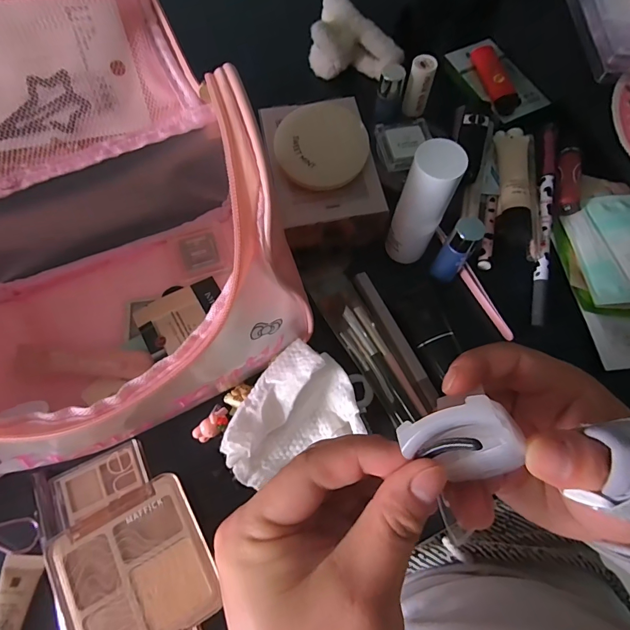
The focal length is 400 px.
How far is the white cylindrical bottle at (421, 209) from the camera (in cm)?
27.8
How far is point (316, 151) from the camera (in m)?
0.300
